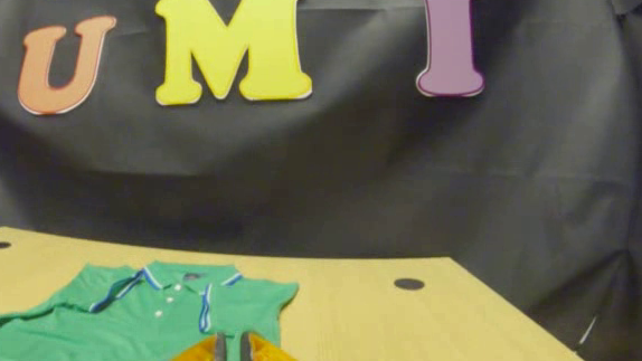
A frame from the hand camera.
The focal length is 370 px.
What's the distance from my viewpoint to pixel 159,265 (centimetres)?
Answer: 57.1 cm
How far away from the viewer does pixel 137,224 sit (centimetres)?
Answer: 76.1 cm
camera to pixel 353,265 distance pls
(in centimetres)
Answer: 69.7 cm
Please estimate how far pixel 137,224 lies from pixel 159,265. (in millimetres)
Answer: 248 mm
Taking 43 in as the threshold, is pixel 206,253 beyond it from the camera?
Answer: no
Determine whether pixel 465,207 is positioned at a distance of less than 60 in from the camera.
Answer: yes
